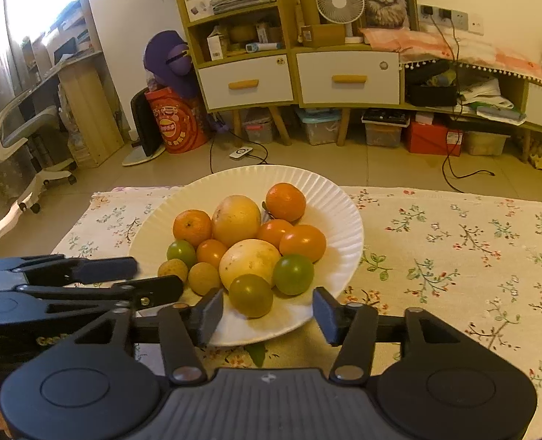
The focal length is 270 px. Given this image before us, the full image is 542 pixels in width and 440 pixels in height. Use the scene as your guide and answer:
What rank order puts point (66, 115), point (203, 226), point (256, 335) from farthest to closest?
point (66, 115), point (203, 226), point (256, 335)

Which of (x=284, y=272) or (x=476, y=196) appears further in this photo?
(x=476, y=196)

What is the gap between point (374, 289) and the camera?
202 mm

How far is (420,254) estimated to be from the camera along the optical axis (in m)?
0.220

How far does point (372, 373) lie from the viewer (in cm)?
15.3

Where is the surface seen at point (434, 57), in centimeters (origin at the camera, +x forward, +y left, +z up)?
(67.1, -54.1, 54.4)

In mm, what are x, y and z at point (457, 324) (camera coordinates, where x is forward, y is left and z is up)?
(162, -142, -78)

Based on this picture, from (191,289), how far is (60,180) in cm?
180.1

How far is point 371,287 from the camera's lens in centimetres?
20.5

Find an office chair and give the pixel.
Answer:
[19, 126]

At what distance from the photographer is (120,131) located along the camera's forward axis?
161.0 cm

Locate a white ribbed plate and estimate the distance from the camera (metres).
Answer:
(338, 200), 0.244 metres

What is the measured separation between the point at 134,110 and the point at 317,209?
1.180 m

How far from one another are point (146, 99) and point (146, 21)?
475 mm

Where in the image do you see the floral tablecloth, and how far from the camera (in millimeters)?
(454,244), 219 millimeters

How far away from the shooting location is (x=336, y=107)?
1.000 metres

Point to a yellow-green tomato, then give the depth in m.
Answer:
[250,296], 0.170 m

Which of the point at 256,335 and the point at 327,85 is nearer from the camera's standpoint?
the point at 256,335

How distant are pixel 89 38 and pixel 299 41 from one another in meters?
1.331

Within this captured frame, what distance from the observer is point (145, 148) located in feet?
4.005

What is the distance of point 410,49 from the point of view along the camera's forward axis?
27.08 inches
